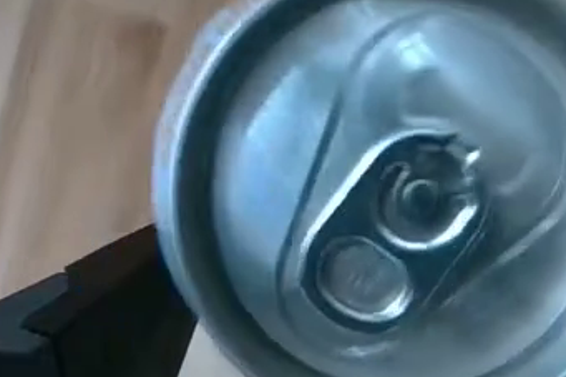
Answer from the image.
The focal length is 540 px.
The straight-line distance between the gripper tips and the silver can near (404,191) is 1.5 in.
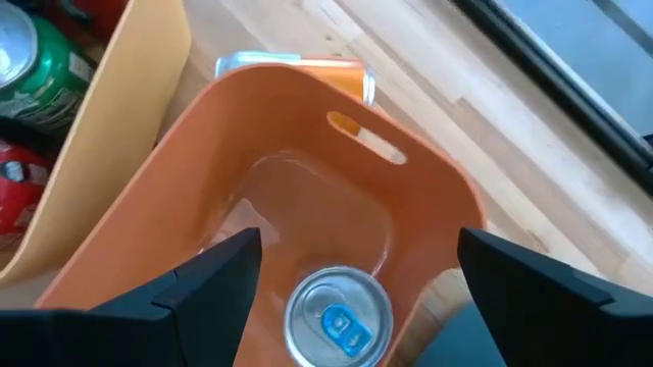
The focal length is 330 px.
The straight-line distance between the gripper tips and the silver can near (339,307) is 2.5 in.
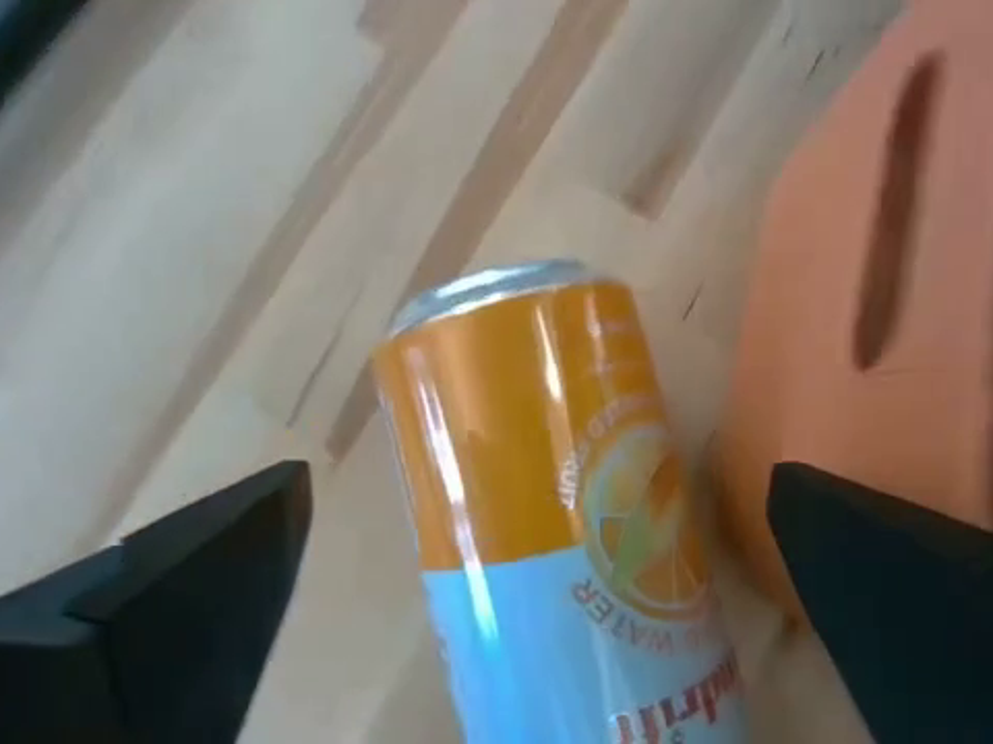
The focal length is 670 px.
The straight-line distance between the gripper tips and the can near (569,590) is 1.0 in.
